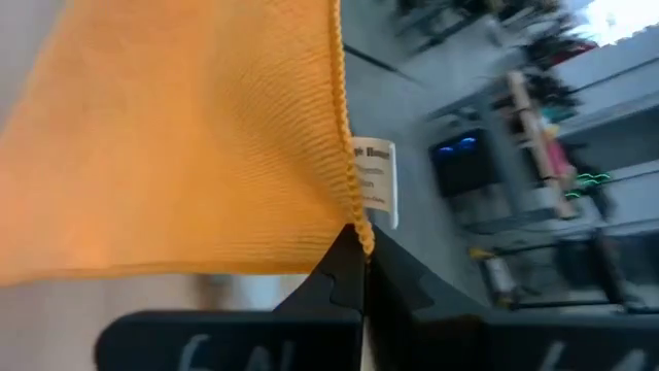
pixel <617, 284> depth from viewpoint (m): 2.60
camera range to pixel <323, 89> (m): 0.12
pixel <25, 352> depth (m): 0.28
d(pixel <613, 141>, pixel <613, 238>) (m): 0.93
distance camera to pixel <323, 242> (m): 0.12
